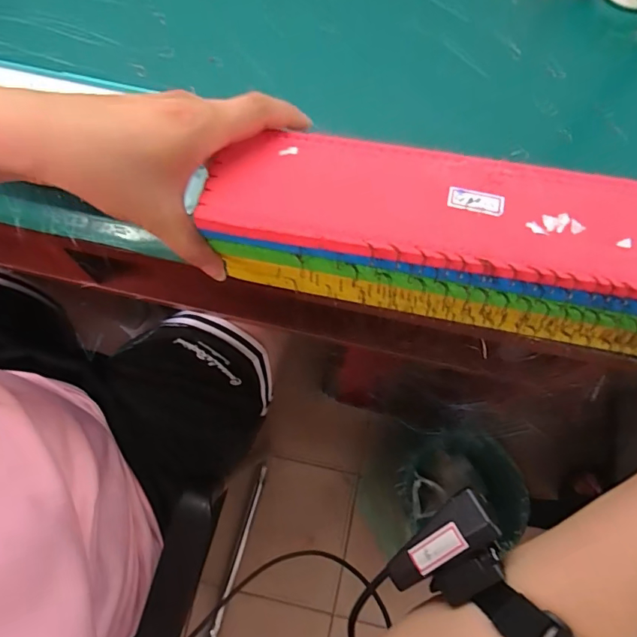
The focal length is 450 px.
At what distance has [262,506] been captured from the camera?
1018 mm

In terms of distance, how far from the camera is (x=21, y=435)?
1.016ft

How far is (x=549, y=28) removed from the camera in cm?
49.7

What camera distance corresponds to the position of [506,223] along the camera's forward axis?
293mm

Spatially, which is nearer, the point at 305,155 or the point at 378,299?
the point at 305,155

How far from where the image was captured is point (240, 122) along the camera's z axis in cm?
29.0

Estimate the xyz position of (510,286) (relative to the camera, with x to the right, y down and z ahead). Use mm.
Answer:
(119, -17, 292)

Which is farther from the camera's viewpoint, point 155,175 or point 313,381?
point 313,381

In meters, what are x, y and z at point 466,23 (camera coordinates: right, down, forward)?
(0.146, -0.287, 0.490)

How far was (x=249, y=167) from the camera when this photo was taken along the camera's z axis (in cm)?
30.8

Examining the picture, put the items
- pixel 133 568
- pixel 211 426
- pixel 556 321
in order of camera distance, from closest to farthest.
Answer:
pixel 556 321 → pixel 133 568 → pixel 211 426

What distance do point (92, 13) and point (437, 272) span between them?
44.8 cm

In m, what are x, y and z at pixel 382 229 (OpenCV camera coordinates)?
(0.039, -0.052, 0.288)

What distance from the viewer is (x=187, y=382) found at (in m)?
0.517

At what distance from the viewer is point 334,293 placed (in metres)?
0.366

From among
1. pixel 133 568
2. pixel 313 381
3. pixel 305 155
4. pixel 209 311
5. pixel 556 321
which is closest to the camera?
pixel 305 155

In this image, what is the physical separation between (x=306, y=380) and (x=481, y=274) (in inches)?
28.94

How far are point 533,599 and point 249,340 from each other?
0.410m

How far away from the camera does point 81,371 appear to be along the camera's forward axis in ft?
1.706

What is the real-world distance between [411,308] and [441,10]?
1.063 feet

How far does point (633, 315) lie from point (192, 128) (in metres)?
0.293

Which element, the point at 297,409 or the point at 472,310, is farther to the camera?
the point at 297,409

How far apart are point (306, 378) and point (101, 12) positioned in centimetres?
69.9
